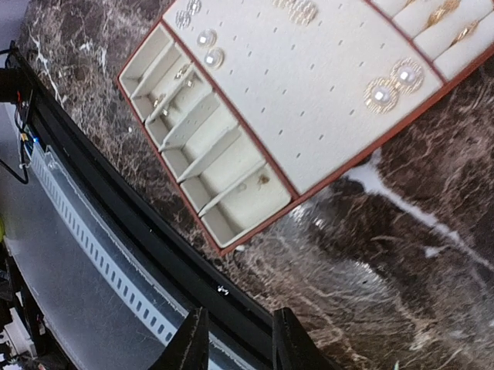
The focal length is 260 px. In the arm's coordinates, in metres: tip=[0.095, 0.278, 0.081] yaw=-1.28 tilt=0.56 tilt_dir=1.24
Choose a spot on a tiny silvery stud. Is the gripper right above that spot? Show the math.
Tiny silvery stud: pixel (213, 59)
Going straight down, the gripper lands at: (293, 256)
Offset right in the image: about -0.040 m
Offset up in the image: about 0.116 m
Image right, in the arm's axes = (cos(yaw), sin(yaw)) = (cos(-1.28), sin(-1.28)) = (0.287, -0.958)
Image up, in the arm's axes = (-sin(yaw), cos(yaw)) = (0.958, 0.287)
Move = offset right * image right + offset up * image up = -0.040 * (0.287, -0.958) + 0.116 * (0.958, 0.287) = (0.100, 0.072) m
Target = tip + move = (0.095, 0.278) + (0.100, 0.072) = (0.195, 0.350) m
Length of the move = sqrt(0.100^2 + 0.072^2) = 0.123 m
Lined up (within 0.02 m)? 0.123 >= 0.02, so no
